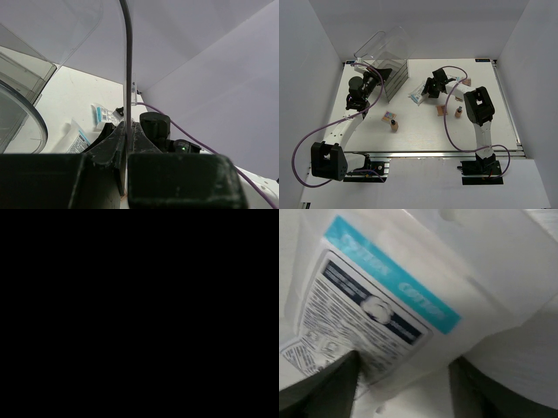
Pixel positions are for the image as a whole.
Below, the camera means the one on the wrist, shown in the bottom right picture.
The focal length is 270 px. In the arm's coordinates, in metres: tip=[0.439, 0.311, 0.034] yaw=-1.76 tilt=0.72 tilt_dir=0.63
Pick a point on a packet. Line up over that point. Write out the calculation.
Packet: pixel (381, 290)
Going straight down, the gripper lands at: (418, 347)
Error right in the picture ≈ 0.007 m, ignoring height (the point only appears left of the landing spot because of the viewpoint)
Error up in the picture ≈ 0.045 m
Picture right, in the arm's axes = (cos(yaw), sin(yaw)) = (cos(-1.76), sin(-1.76)) = (-0.188, -0.982)
Picture up, in the arm's axes = (-sin(yaw), cos(yaw)) = (0.982, -0.188)
Move = error right * picture right + error up * picture up = 0.007 * (-0.188, -0.982) + 0.045 * (0.982, -0.188) = (0.043, -0.015) m
Target = tip + move = (0.439, 0.311) + (0.043, -0.015) = (0.482, 0.296) m
Distance to move = sqrt(0.043^2 + (-0.015)^2) = 0.046 m
Lined up before the move (within 0.02 m)? 0.046 >= 0.02, so no
